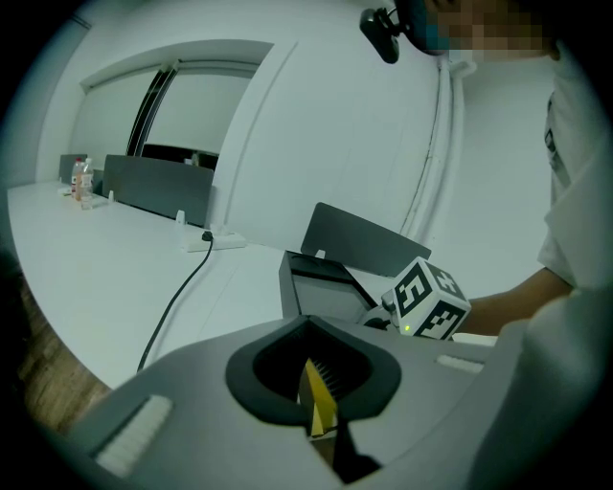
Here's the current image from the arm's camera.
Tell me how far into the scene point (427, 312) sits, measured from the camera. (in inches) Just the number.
4.4

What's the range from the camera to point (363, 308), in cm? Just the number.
31.1

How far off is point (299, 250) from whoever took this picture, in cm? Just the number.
74.4

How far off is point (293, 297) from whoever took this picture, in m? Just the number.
0.250

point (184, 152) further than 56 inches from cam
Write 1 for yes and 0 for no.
0

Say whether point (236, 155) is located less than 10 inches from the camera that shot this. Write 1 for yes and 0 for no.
0

